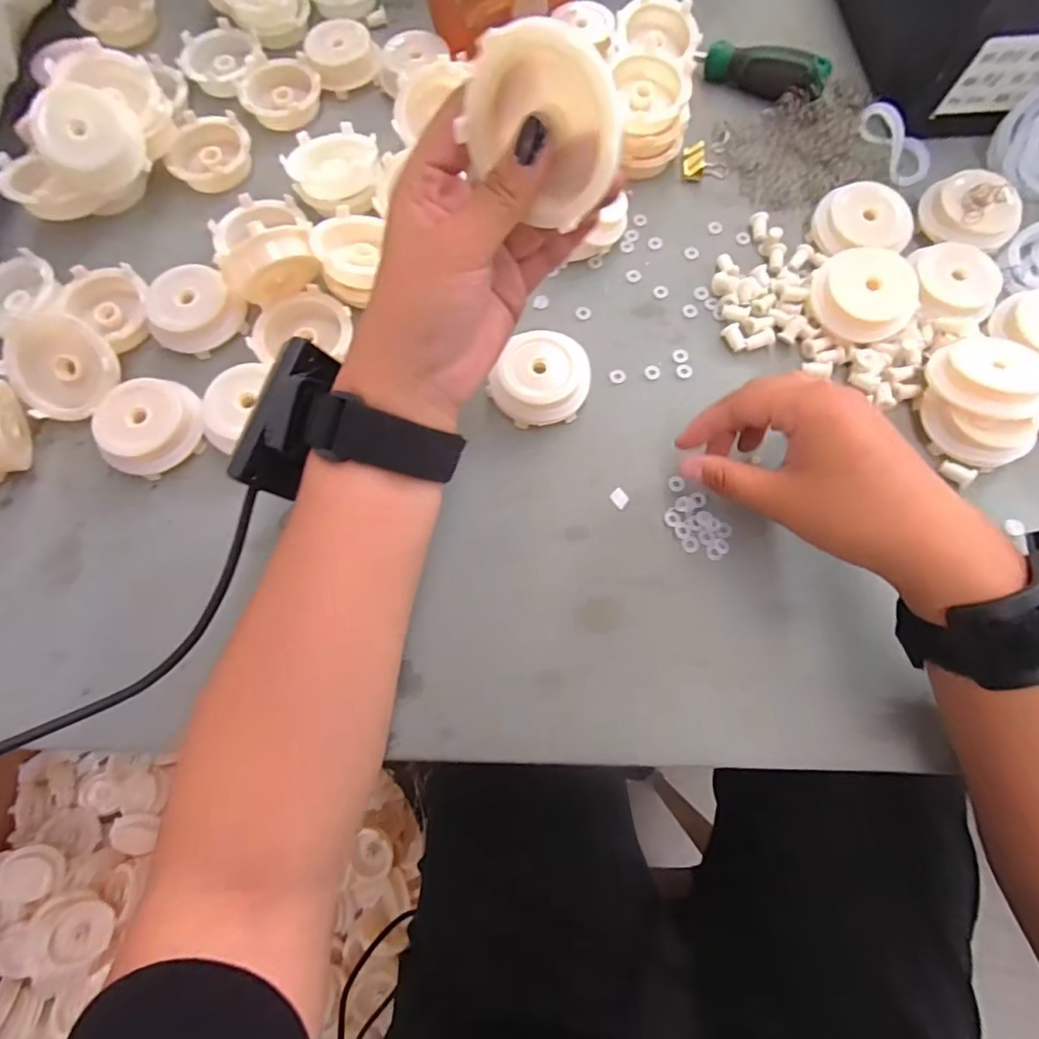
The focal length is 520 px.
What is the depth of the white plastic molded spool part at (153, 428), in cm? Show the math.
Edges: (90, 428), (203, 428)
True span: about 6.5 cm
Apparent span = 203 - 90 = 113 px
Distance = focal length * true span / apparent span = 520 * 6.5 / 113 = 29.9 cm
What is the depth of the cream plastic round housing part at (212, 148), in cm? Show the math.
Edges: (162, 160), (251, 160)
True span: about 6.2 cm
Apparent span = 251 - 162 = 89 px
Distance = focal length * true span / apparent span = 520 * 6.2 / 89 = 36.2 cm
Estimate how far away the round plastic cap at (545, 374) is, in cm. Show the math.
Edges: (488, 379), (591, 379)
True span: about 6.1 cm
Apparent span = 591 - 488 = 103 px
Distance = focal length * true span / apparent span = 520 * 6.1 / 103 = 30.8 cm
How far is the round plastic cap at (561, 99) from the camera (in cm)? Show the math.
Edges: (538, 16), (539, 229)
True span: about 7.5 cm
Apparent span = sqrt((539 - 538)^2 + (229 - 16)^2) = 213 px
Distance = focal length * true span / apparent span = 520 * 7.5 / 213 = 18.3 cm
